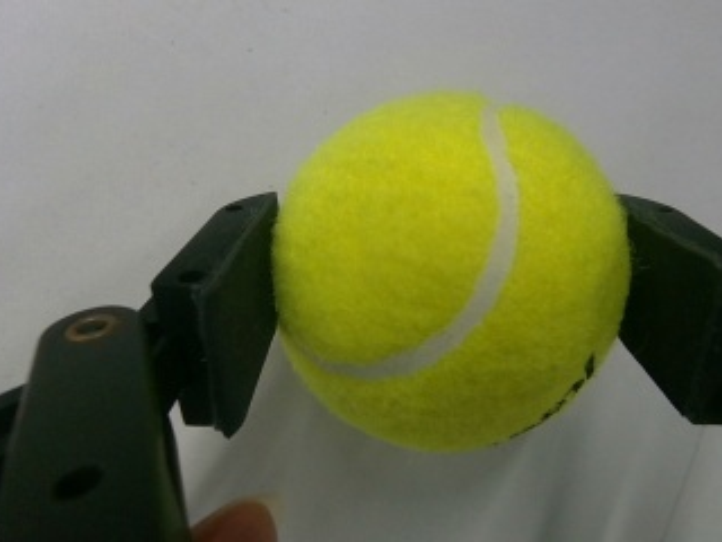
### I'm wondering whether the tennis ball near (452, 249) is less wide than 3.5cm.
No

